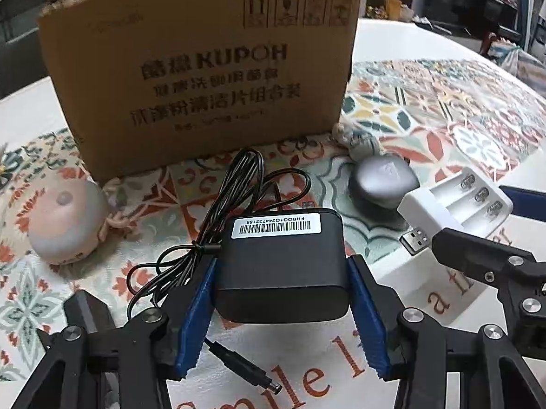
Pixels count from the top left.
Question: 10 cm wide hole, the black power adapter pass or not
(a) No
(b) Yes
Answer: (b)

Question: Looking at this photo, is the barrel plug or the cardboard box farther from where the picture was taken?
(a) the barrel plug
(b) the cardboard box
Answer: (b)

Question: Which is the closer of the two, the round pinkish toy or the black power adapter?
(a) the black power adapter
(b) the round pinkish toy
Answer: (a)

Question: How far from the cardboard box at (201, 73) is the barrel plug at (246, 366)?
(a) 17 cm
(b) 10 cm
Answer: (a)

